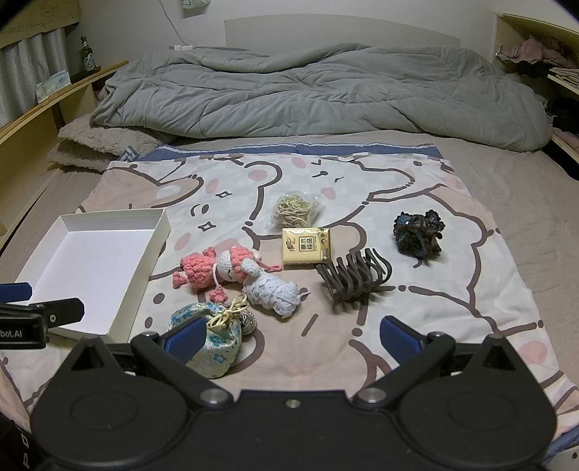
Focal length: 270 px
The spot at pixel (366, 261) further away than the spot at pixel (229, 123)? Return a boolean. false
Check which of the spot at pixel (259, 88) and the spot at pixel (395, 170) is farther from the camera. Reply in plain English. It would be the spot at pixel (259, 88).
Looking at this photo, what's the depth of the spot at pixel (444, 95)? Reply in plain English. Looks like 29.6in.
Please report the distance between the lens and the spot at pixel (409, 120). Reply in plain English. 29.2in, roughly.
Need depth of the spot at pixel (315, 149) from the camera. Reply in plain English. Approximately 26.5in.
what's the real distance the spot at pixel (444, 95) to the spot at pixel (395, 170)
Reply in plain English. Roughly 20.5in in a straight line.
